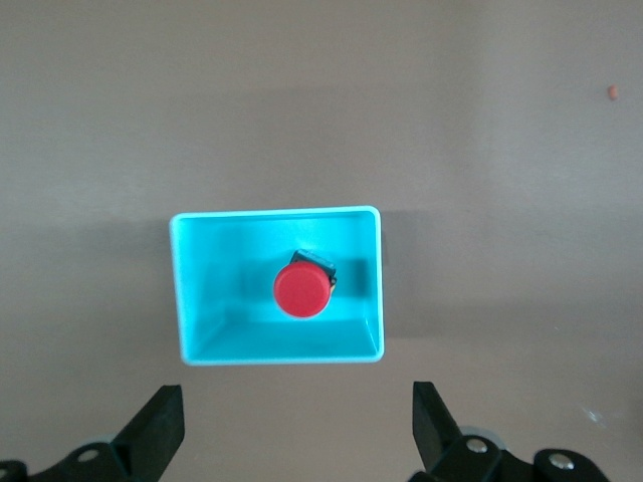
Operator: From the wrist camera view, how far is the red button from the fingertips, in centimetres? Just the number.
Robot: 10.8
